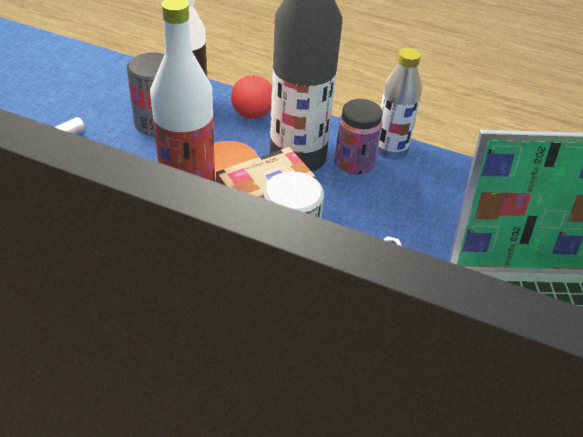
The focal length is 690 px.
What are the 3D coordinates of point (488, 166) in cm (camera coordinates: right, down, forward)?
(22.6, -6.0, 79.7)

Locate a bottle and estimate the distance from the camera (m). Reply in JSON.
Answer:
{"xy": [400, 106], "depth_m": 0.992}

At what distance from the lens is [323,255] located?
23.5 cm

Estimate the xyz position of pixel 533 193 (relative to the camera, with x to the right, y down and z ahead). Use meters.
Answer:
(0.285, -0.030, 0.821)

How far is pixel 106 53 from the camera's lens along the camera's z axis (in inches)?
48.53

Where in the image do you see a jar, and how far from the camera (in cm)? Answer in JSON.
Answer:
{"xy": [358, 137], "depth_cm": 97.5}

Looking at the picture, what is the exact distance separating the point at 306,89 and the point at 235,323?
679 mm

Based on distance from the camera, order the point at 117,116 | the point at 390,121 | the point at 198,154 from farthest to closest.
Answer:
the point at 117,116 > the point at 390,121 > the point at 198,154

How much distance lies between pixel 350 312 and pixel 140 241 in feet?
0.29

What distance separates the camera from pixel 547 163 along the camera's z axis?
2.614ft

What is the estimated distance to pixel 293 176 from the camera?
857mm

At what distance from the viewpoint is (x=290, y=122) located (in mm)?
964

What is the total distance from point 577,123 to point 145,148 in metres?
1.65

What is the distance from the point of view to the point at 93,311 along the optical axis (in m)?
0.32

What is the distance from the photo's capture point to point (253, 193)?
89.3 cm

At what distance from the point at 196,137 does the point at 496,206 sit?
1.231 feet

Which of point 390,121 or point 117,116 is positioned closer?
point 390,121

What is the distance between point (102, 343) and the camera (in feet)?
1.12

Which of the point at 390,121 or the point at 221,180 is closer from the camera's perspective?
the point at 221,180
